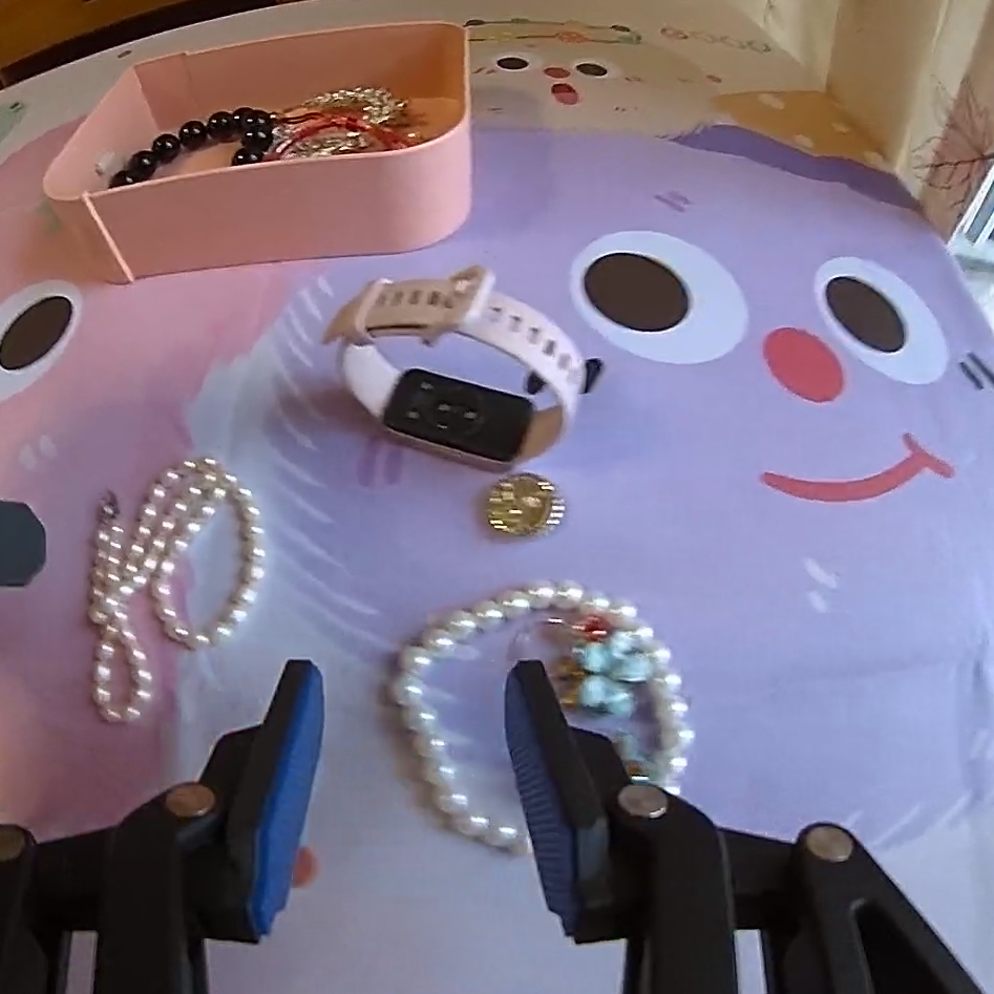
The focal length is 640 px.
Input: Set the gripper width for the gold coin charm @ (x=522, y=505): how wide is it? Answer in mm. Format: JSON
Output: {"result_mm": 23}
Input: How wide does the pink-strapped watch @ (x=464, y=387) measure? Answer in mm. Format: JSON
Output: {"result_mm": 67}
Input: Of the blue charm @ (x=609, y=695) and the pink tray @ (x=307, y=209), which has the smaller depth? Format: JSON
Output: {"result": "blue charm"}
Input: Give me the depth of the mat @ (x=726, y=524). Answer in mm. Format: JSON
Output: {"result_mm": 173}
